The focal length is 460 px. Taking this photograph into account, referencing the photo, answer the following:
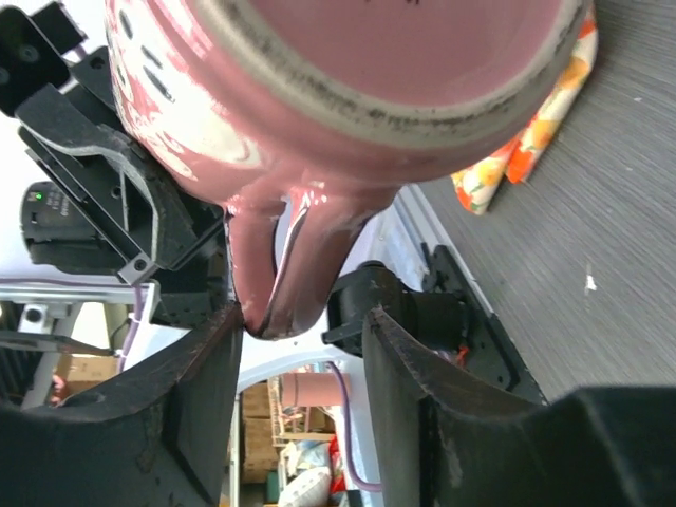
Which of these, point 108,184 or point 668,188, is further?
point 668,188

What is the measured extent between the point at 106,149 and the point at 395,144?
5.49 inches

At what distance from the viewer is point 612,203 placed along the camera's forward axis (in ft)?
1.07

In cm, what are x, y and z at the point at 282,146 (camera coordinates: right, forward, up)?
(-0.8, 6.7, 1.6)

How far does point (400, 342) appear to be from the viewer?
0.354 ft

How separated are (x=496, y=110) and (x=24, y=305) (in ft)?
2.84

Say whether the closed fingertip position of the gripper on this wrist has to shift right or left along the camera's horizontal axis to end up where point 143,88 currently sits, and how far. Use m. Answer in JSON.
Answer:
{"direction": "left", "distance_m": 0.022}

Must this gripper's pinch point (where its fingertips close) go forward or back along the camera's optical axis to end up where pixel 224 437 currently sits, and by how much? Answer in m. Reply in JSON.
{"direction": "back", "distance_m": 0.037}

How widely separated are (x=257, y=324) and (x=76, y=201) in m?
0.14

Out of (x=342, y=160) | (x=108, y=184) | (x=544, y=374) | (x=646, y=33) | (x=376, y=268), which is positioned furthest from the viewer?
(x=376, y=268)

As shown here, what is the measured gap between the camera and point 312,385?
2.531 feet

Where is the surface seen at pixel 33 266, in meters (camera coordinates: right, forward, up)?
(-0.487, 0.696, -0.021)

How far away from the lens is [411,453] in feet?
0.24

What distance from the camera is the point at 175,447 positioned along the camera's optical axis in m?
0.07

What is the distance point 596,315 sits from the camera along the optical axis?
0.33m

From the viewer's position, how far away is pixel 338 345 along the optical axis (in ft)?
1.43

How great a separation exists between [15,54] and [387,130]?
0.774 feet

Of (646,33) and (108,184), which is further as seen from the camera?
(646,33)

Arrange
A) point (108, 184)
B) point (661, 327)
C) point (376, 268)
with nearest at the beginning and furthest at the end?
1. point (108, 184)
2. point (661, 327)
3. point (376, 268)

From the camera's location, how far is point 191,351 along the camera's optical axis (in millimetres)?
98

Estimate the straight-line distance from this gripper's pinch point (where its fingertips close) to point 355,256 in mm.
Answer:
684

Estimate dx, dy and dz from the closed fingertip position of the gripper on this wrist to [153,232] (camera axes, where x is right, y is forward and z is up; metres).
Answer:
(-0.063, 0.034, 0.028)

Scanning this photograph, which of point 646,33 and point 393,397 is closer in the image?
point 393,397

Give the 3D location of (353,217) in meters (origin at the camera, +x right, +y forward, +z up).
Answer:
(0.003, 0.089, 0.007)

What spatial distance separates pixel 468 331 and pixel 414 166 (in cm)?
42.9

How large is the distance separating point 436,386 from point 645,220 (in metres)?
0.28

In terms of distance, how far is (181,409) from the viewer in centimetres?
7.5
